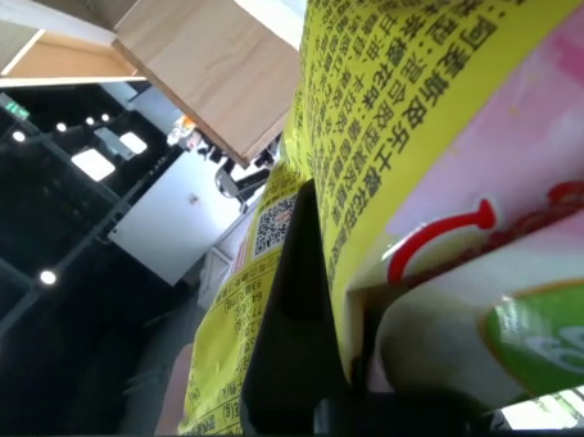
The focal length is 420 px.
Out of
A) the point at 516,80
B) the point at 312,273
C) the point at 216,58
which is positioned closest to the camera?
the point at 516,80

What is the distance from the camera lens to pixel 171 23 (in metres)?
0.69

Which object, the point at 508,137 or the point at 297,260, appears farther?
the point at 297,260

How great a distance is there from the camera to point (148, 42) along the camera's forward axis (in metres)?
0.70

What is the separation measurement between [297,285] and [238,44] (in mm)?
717

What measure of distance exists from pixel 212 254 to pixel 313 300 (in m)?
4.67

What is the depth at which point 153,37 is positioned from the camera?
69.8 cm

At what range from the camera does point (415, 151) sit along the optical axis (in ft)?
0.20

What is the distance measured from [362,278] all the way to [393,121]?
0.084 feet

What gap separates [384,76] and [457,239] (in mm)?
30

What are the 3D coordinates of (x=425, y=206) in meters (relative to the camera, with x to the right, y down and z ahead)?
(0.019, -0.002, 0.060)

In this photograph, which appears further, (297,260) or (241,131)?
(241,131)

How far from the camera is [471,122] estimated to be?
56mm

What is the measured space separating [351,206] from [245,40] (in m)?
0.72

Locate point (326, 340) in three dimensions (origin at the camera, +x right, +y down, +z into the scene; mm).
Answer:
(6, 22, 74)

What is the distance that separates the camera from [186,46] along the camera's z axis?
71.1cm

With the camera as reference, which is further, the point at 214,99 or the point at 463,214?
the point at 214,99

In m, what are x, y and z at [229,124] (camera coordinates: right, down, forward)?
(-0.115, -0.172, 0.772)

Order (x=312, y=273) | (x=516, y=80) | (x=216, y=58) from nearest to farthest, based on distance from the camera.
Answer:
(x=516, y=80), (x=312, y=273), (x=216, y=58)

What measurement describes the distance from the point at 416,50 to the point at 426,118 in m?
0.01

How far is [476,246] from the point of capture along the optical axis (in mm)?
59

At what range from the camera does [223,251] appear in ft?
15.14

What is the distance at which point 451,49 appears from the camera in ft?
0.20
